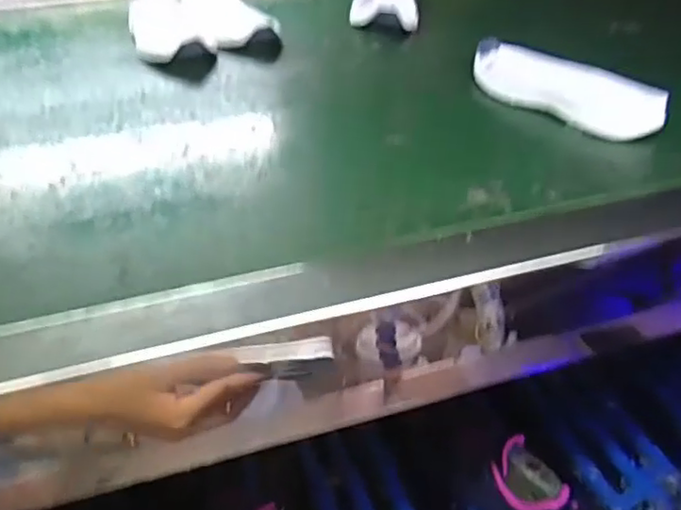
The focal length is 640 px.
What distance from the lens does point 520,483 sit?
1.966 feet

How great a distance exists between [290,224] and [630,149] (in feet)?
0.874

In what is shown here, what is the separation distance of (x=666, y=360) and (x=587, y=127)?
1.364ft

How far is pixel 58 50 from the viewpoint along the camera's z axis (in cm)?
67.0

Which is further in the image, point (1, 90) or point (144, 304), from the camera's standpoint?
point (1, 90)

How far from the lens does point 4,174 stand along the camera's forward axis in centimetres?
45.2

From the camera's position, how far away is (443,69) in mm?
620

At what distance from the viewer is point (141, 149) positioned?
1.558ft

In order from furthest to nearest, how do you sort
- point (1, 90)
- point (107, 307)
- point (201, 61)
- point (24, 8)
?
point (24, 8) → point (201, 61) → point (1, 90) → point (107, 307)

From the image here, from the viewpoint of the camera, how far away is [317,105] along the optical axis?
1.790 ft

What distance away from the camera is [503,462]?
0.606 metres

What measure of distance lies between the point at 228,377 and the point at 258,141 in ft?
0.589

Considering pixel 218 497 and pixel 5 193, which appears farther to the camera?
pixel 218 497

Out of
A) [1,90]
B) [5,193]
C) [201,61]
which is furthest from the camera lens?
[201,61]

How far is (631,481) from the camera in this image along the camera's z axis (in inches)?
26.79

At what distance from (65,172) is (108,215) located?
0.075m

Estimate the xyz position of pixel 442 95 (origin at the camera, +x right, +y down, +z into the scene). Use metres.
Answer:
(0.086, -0.136, 0.558)

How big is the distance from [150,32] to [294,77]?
0.608 feet

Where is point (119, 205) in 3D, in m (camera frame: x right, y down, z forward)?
(-0.145, -0.032, 0.412)

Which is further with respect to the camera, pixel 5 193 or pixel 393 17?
pixel 393 17

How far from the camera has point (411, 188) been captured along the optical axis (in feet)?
1.413

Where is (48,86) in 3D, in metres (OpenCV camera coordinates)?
(-0.270, -0.155, 0.584)

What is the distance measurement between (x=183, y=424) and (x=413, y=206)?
0.738ft
